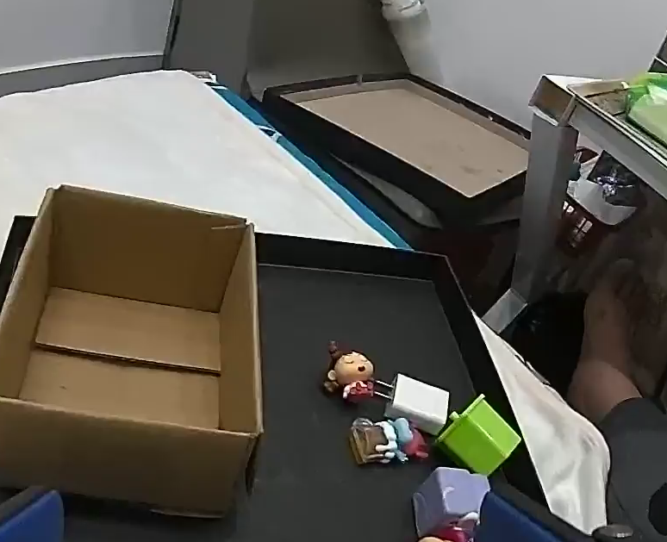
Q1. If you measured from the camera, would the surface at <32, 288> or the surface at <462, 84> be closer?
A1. surface at <32, 288>

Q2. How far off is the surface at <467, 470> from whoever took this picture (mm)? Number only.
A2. 470

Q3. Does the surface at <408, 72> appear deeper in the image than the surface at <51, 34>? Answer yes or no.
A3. No

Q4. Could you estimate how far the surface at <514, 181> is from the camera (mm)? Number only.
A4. 874

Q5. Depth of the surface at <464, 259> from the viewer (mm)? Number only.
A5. 1038

